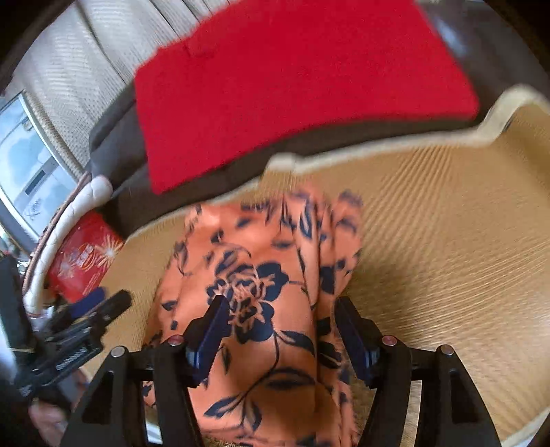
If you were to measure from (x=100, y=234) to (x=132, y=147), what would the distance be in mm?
300

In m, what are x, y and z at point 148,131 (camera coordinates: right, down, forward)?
(-0.380, -0.314, 0.483)

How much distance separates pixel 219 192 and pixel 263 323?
0.435m

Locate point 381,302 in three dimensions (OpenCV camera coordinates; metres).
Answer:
(0.115, 0.070, 0.204)

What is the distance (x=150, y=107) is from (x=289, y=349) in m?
0.688

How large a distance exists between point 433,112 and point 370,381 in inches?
20.39

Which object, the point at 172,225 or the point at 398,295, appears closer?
the point at 398,295

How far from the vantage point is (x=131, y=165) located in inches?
21.56

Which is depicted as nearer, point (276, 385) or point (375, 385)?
point (375, 385)

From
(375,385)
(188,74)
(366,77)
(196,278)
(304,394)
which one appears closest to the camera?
(375,385)

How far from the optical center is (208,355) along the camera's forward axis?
0.258 ft

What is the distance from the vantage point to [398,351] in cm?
6.4

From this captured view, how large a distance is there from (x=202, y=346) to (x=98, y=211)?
28.47 inches

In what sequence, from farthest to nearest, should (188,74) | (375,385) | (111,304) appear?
(188,74)
(111,304)
(375,385)

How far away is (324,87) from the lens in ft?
1.178

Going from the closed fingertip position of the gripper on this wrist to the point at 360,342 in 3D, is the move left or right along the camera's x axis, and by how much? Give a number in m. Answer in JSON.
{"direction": "right", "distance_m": 0.033}

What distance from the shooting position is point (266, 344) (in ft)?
0.407

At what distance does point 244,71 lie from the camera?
14.96 inches

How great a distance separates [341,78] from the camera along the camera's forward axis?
0.342m

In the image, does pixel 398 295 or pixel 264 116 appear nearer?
pixel 398 295

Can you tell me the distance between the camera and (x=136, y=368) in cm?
6.1

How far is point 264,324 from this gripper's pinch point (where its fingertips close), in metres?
0.024

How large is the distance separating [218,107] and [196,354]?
20.28 inches

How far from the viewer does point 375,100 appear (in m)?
0.341

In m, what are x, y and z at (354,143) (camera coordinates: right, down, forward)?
(0.162, -0.197, 0.390)

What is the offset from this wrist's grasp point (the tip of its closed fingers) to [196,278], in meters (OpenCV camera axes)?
(-0.078, 0.003, 0.062)

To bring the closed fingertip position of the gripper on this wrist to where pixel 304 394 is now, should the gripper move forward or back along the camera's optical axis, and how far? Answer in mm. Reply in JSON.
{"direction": "back", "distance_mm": 33}
